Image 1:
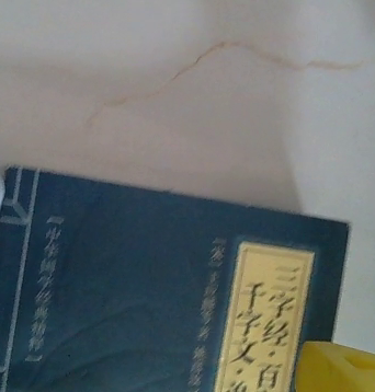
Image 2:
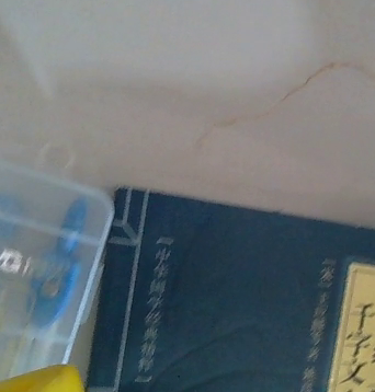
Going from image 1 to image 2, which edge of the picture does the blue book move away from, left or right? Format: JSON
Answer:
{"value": "left"}
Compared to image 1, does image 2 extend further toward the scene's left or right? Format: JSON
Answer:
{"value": "left"}
